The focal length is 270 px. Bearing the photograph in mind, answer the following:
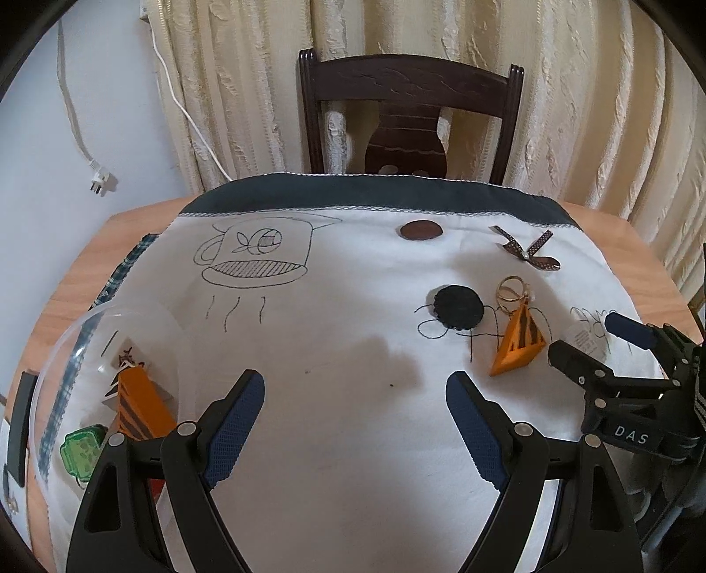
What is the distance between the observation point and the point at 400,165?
1.519ft

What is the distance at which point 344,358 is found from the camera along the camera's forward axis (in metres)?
0.19

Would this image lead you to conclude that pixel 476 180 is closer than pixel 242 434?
No

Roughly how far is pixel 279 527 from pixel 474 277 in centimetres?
24.7

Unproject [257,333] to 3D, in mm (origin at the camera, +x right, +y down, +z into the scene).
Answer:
(-74, 26, 200)

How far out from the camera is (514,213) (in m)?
0.30

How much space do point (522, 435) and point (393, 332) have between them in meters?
0.14

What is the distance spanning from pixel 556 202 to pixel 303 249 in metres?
0.41

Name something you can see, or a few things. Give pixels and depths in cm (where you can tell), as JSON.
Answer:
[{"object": "dark wooden chair", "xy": [411, 115], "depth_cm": 39.3}, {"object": "clear bowl", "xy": [77, 353]}, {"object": "plug", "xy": [99, 179]}, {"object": "orange wedge", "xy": [519, 342], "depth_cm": 15.7}]

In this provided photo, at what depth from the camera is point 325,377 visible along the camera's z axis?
0.578 ft

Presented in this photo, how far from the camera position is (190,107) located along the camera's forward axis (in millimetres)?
432

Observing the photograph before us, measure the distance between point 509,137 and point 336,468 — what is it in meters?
0.51

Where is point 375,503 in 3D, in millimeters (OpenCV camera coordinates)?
(13, 115, 121)

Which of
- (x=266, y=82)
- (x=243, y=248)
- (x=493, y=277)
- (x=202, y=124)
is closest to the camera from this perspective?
(x=493, y=277)

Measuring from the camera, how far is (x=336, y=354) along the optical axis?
187mm

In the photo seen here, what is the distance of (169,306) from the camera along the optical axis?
21.9 centimetres

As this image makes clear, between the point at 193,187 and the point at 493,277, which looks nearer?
the point at 493,277

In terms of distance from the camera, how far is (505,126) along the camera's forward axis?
337 mm
